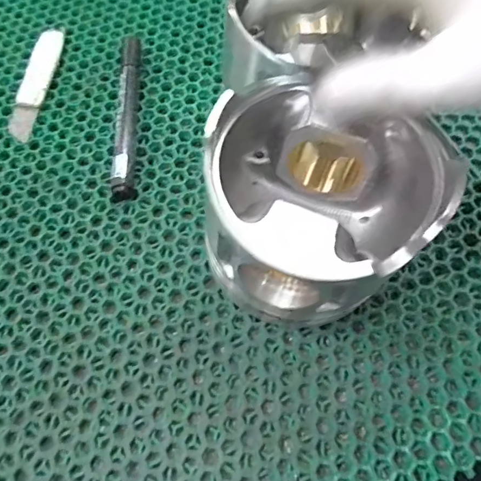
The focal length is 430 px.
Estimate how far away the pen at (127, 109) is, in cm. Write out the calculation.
Edges: (128, 36), (122, 201)
Actual size across the line of sight ≈ 12.4 cm
Apparent size = sqrt((128 - 122)^2 + (201 - 36)^2) = 165 px
Depth = focal length * actual size / apparent size = 430 * 12.4 / 165 = 32.3 cm
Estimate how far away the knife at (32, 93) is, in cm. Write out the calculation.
Edges: (58, 29), (16, 141)
Actual size across the line of sight ≈ 9.5 cm
Apparent size = sqrt((58 - 16)^2 + (141 - 29)^2) = 120 px
Depth = focal length * actual size / apparent size = 430 * 9.5 / 120 = 34.0 cm
